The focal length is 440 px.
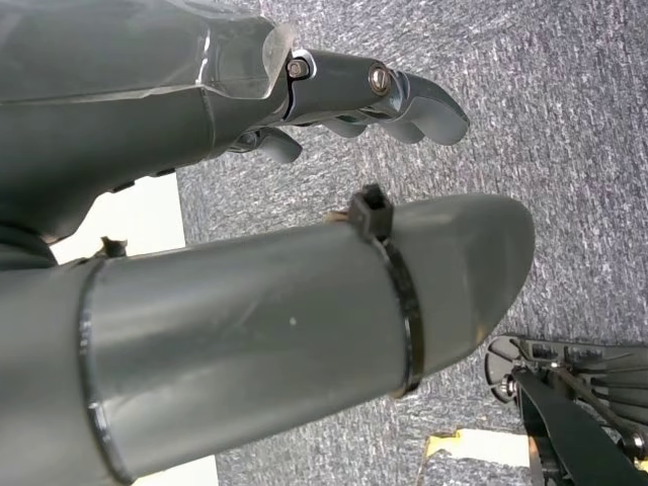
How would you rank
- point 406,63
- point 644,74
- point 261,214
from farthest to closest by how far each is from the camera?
point 261,214, point 406,63, point 644,74

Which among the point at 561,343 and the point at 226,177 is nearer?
the point at 561,343

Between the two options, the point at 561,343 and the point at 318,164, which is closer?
the point at 561,343

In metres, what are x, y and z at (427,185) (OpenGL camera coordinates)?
(0.186, 0.102, -0.773)

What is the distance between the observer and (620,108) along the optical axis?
0.565m

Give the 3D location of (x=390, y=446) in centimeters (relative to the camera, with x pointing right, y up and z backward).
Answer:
(13.3, -40.6, -86.0)

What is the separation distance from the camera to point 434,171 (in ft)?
2.498

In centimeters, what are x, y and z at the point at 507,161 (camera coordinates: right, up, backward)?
(29.0, 12.9, -67.3)

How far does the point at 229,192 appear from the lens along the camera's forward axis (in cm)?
116.7

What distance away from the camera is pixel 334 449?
963 millimetres

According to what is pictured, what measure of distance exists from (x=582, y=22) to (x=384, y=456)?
32.68 inches

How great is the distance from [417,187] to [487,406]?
1.305 ft

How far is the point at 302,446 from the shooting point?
3.377ft

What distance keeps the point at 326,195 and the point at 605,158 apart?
525 millimetres

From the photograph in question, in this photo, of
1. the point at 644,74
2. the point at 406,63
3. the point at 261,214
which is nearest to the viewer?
the point at 644,74

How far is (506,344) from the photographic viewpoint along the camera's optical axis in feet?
2.230

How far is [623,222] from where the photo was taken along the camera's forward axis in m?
0.570

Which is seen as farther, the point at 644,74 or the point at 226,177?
the point at 226,177

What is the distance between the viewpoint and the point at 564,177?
0.617 metres

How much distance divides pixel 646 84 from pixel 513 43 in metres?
0.200

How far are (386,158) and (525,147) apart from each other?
10.26 inches

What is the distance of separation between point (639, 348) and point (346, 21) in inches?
30.30

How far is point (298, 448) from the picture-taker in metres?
1.041
